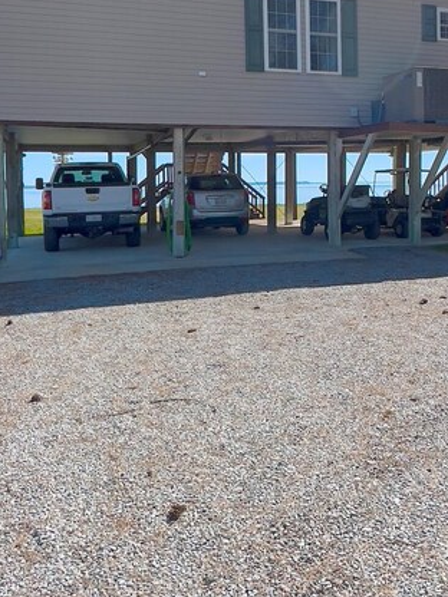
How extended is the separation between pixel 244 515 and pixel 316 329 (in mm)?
4140

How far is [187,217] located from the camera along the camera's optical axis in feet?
45.7

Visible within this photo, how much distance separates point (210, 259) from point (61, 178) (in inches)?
156

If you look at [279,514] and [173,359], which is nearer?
[279,514]

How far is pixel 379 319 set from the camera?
7909 millimetres

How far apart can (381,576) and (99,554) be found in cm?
131

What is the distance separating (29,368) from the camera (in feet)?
21.0

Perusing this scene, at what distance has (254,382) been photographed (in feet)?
18.8

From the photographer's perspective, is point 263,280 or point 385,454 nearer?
point 385,454

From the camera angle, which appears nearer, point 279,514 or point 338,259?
point 279,514

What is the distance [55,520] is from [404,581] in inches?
70.2

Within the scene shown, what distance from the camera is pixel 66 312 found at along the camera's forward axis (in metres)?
8.93

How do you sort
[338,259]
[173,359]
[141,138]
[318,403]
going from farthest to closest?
1. [141,138]
2. [338,259]
3. [173,359]
4. [318,403]

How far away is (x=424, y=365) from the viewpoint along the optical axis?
602 centimetres

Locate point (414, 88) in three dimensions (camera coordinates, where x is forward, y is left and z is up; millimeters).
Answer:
(13024, -4049, 4469)

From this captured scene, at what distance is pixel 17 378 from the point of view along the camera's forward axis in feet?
20.0

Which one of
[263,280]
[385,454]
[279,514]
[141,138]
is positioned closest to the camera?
[279,514]

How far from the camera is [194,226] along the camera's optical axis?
56.5 ft

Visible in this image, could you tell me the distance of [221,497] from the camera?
3.78 m

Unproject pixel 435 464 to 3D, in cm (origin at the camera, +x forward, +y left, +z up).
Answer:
(405, -130, -100)

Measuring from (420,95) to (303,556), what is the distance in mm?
11821

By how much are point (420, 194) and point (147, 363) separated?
10937 millimetres

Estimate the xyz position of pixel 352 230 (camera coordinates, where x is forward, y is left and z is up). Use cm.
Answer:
(1816, -368, 197)
